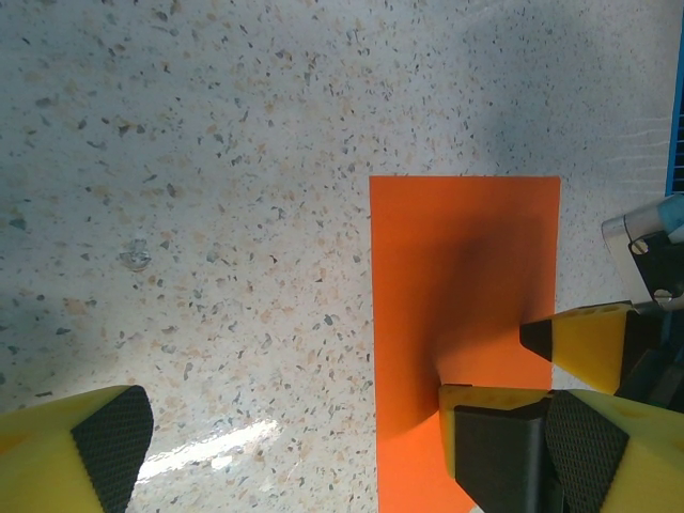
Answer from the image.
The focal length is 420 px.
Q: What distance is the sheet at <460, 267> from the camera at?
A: Somewhere near 21.7 cm.
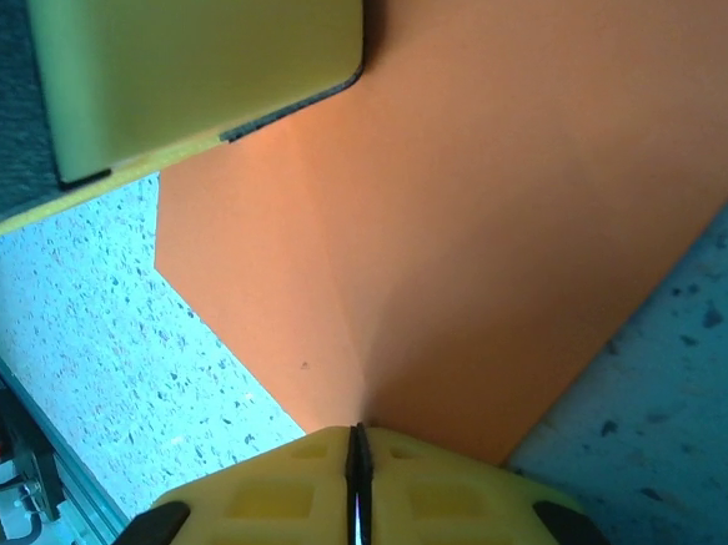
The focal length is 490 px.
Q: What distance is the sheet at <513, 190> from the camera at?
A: Somewhere near 6.1 cm.
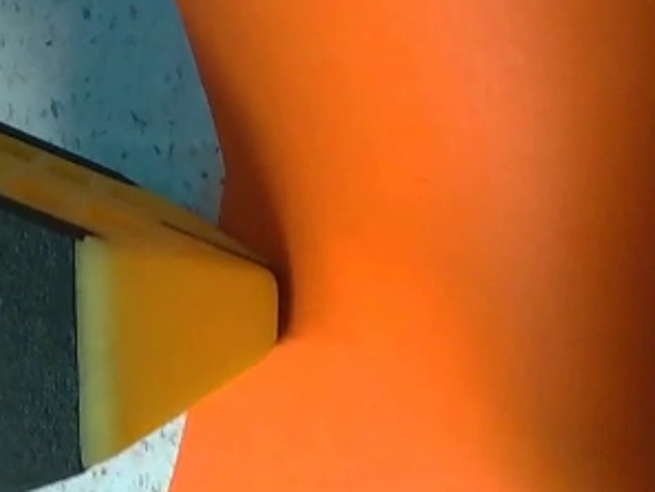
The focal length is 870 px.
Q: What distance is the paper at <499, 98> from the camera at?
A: Somewhere near 11.0 cm.
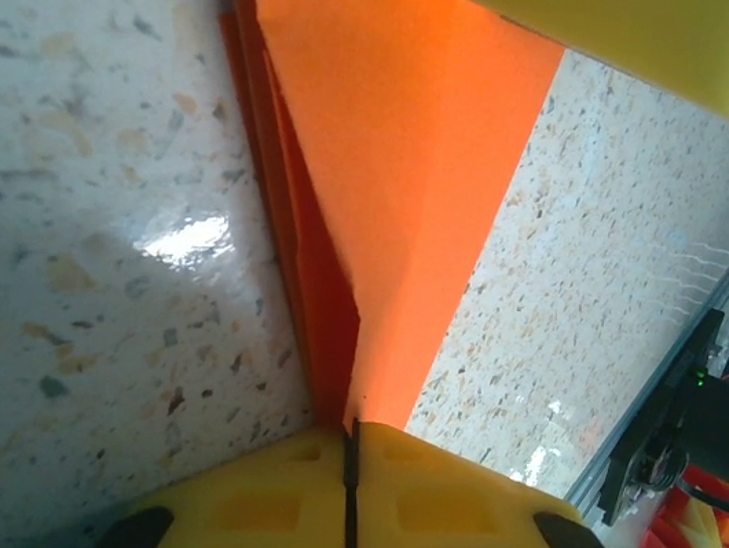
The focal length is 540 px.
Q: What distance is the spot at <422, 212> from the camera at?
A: Somewhere near 8.9 cm.
